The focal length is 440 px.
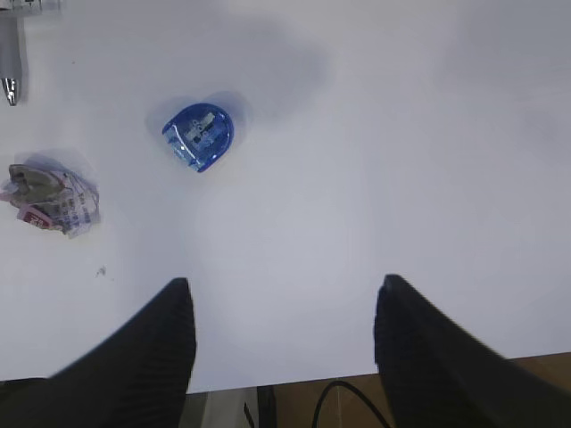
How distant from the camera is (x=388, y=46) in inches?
11.10

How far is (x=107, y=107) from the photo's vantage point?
278 millimetres

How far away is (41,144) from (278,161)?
151mm

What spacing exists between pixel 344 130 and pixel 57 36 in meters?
0.187

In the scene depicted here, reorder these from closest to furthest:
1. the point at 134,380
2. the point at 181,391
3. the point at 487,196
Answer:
the point at 134,380 → the point at 181,391 → the point at 487,196

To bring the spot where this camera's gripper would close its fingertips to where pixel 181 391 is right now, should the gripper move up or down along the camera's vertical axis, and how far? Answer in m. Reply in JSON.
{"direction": "down", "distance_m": 0.021}

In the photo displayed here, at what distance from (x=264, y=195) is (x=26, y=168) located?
0.469 feet

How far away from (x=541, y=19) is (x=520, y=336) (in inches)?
8.62

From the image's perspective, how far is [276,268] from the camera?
0.302 meters

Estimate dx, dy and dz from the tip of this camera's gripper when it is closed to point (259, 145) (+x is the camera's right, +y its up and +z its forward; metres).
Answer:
(-0.017, 0.059, 0.166)

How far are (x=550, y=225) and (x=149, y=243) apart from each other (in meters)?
0.275

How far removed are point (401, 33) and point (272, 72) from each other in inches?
3.39

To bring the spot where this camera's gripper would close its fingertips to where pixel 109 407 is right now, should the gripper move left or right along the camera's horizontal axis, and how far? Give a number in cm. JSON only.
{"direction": "left", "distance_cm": 2.5}

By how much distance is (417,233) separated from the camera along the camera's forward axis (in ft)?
0.994

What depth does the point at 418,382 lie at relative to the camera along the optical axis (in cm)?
8.9

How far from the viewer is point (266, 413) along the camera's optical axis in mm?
1042

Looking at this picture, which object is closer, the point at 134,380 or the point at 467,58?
the point at 134,380

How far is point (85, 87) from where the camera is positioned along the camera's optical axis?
276 mm

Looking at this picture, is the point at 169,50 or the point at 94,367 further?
the point at 169,50

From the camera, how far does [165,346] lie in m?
0.092

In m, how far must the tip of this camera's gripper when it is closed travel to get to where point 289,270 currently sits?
0.184

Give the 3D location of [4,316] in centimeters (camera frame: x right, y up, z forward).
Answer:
(-19.1, -8.1, 29.7)

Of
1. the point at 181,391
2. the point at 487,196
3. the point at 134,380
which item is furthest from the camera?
the point at 487,196

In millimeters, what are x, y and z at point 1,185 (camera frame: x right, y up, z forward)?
(-183, 8, 282)

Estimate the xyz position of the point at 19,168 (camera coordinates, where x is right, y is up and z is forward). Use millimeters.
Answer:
(-158, 17, 261)

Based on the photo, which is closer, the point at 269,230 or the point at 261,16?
the point at 261,16

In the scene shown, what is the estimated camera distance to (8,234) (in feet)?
0.944
